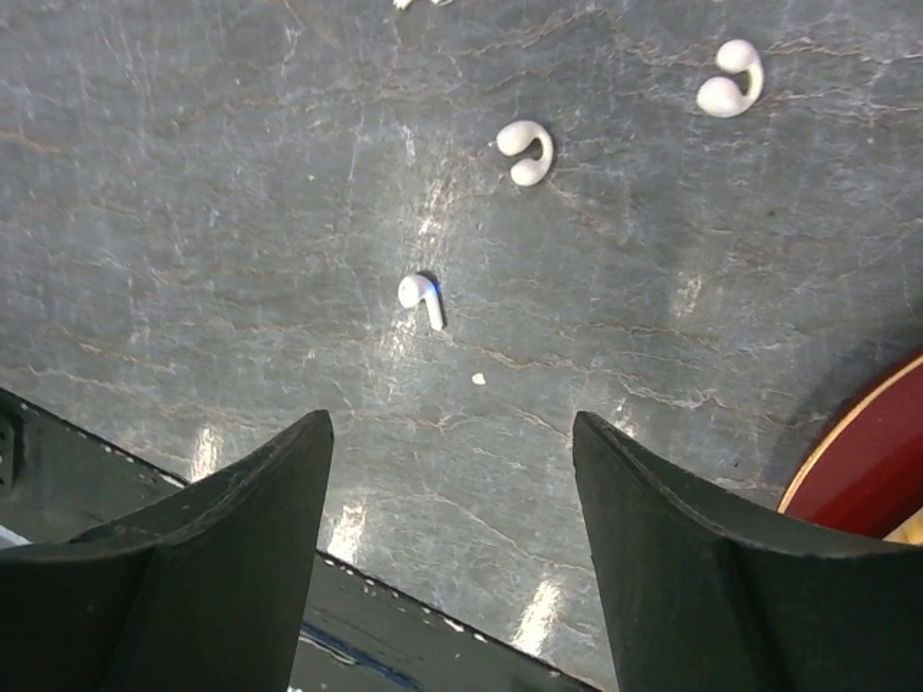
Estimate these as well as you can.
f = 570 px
Q1. Okay so which is closer to the fingers, the glossy white earbud @ (718,97) or the seated earbud @ (414,289)?
A1. the seated earbud

